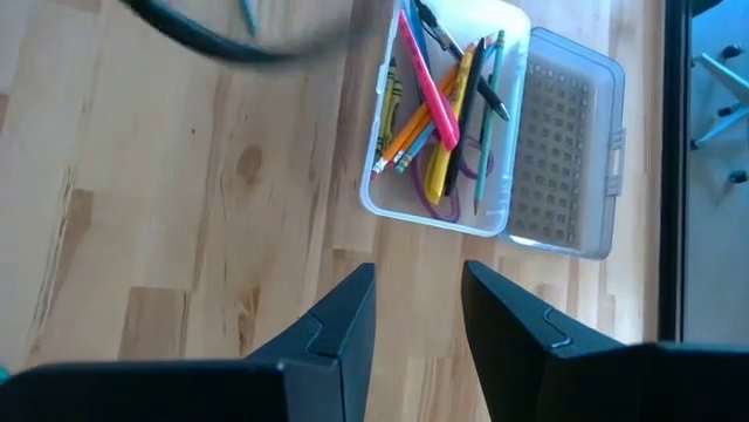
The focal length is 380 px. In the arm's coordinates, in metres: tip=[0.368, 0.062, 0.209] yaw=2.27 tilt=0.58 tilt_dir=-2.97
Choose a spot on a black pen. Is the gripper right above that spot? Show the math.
Black pen: pixel (474, 75)
Going straight down, the gripper lands at: (308, 269)
Gap right in the image ≈ 0.142 m
Gap up in the image ≈ 0.176 m
Image right, in the arm's axes = (cos(yaw), sin(yaw)) = (cos(2.27), sin(2.27)) = (-0.644, 0.765)
Image up, in the arm's axes = (-sin(yaw), cos(yaw)) = (-0.765, -0.644)
Move = gap right * image right + gap up * image up = 0.142 * (-0.644, 0.765) + 0.176 * (-0.765, -0.644) = (-0.226, -0.005) m
New position = tip + move = (0.368, 0.062) + (-0.226, -0.005) = (0.142, 0.057) m
Length of the move = sqrt((-0.226)^2 + (-0.005)^2) = 0.226 m
Lined up (within 0.02 m)? 0.226 >= 0.02, so no
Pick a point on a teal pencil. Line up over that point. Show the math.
Teal pencil: pixel (487, 122)
Going straight down, the gripper lands at: (308, 269)
Gap right in the image ≈ 0.163 m
Gap up in the image ≈ 0.138 m
Image right, in the arm's axes = (cos(yaw), sin(yaw)) = (cos(2.27), sin(2.27)) = (-0.644, 0.765)
Image up, in the arm's axes = (-sin(yaw), cos(yaw)) = (-0.765, -0.644)
Move = gap right * image right + gap up * image up = 0.163 * (-0.644, 0.765) + 0.138 * (-0.765, -0.644) = (-0.211, 0.036) m
New position = tip + move = (0.368, 0.062) + (-0.211, 0.036) = (0.157, 0.098) m
Length of the move = sqrt((-0.211)^2 + 0.036^2) = 0.214 m
Already lined up (within 0.02 m)? 0.214 >= 0.02, so no
